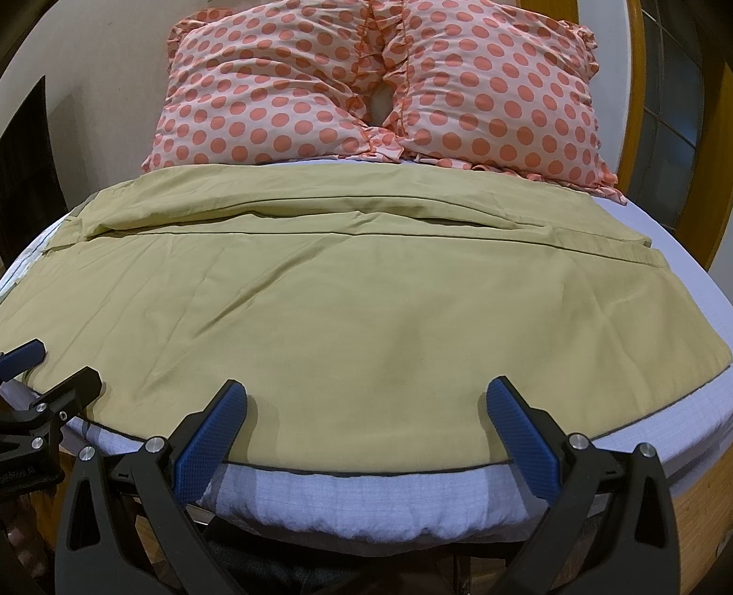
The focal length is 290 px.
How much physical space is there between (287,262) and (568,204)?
0.343 m

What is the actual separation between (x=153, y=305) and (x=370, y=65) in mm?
536

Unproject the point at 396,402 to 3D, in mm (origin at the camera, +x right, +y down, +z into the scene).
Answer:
(12, 42, 110)

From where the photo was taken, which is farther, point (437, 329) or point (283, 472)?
point (437, 329)

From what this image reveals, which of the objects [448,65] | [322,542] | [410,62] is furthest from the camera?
[410,62]

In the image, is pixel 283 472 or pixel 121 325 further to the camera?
pixel 121 325

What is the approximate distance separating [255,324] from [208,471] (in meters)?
0.087

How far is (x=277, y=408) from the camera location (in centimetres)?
10.7

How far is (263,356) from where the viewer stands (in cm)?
12.8

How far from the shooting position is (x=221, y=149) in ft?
1.247

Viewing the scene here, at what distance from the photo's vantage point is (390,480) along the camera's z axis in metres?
0.086

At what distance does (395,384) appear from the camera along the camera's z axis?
0.383ft

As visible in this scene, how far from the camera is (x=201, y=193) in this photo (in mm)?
262

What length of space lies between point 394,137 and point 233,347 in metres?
0.414

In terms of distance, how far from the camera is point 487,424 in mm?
100

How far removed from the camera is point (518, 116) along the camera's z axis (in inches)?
12.47

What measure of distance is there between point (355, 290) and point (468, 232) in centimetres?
11.2

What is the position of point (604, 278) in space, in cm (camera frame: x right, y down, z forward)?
(19.3, -1.7, 17.3)

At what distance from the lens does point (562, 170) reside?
35.3 centimetres

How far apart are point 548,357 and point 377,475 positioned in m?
0.101

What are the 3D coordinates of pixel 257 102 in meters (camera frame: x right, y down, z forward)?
(-0.181, -0.325, 0.373)

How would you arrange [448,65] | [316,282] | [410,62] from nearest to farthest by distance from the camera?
[316,282] < [448,65] < [410,62]

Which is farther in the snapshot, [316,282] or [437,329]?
[316,282]
